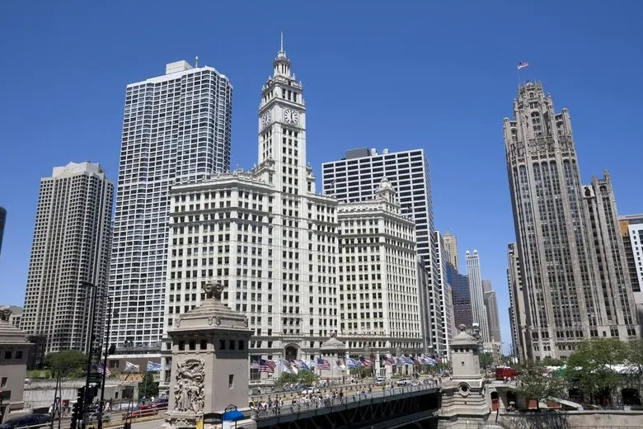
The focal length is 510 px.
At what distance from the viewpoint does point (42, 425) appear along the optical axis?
137 feet

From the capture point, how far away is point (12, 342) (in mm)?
49030

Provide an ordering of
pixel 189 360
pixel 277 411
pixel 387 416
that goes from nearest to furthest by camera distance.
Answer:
pixel 189 360, pixel 277 411, pixel 387 416

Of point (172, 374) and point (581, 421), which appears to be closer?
point (172, 374)

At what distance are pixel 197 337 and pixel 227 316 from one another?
2.80 meters

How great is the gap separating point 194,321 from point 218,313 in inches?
76.0

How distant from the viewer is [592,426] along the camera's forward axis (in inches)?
3078

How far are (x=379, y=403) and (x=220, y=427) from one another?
35835mm

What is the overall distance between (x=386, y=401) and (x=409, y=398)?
39.0 ft

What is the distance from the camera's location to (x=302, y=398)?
62.7m

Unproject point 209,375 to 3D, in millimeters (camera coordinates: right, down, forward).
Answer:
(-8138, 11793, 36900)

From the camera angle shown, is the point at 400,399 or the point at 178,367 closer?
the point at 178,367

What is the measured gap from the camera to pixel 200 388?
36.9 metres

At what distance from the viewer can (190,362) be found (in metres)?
37.8

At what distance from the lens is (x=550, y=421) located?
79.5m

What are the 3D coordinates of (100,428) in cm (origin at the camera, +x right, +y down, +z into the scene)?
(-1666, 1615, 3812)

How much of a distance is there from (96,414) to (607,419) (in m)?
73.1

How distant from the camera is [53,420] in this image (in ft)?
152

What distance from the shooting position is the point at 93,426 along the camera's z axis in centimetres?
4518

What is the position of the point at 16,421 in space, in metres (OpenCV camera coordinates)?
(-26.00, 17.69, 43.27)

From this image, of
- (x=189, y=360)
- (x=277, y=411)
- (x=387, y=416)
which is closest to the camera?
(x=189, y=360)

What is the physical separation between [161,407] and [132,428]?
563 inches
